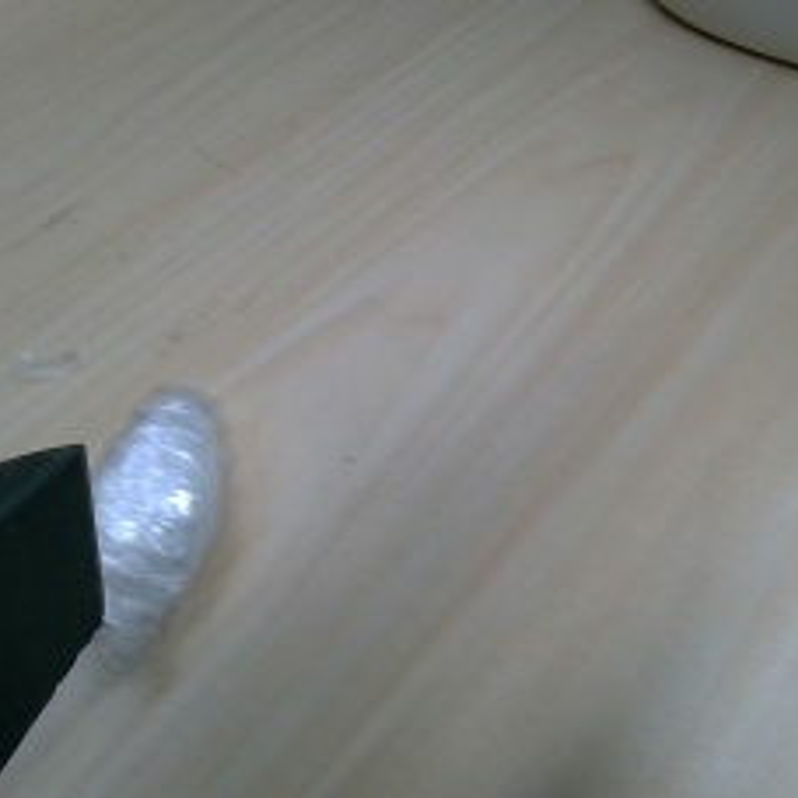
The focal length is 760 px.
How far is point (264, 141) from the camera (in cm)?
22.9
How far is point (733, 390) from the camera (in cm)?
17.8
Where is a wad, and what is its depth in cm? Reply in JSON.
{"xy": [162, 502], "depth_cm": 14.9}
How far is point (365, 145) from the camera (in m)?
0.226
